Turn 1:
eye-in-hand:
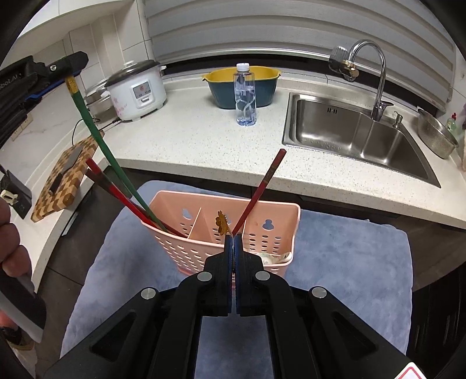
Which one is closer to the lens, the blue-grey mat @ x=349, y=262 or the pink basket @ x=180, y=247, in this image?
The pink basket.

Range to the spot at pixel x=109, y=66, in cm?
64.9 cm.

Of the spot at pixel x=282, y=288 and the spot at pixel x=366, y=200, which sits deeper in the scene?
The spot at pixel x=366, y=200.

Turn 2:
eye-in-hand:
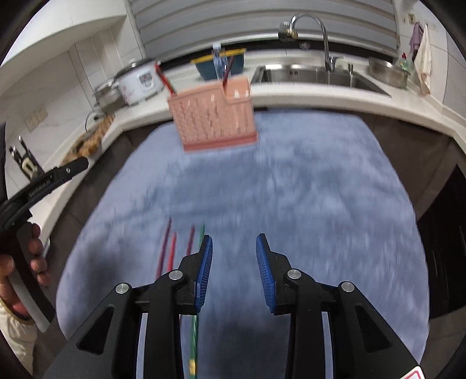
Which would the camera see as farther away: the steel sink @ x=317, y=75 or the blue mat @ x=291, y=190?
The steel sink.

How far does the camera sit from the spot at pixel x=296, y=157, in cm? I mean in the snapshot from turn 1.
38.0 cm.

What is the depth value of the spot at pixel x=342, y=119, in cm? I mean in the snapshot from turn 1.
62.9 cm.

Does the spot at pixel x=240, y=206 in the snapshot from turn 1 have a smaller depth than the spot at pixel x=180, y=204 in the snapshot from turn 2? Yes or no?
Yes.

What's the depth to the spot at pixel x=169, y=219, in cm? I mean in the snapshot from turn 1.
25.8 cm.

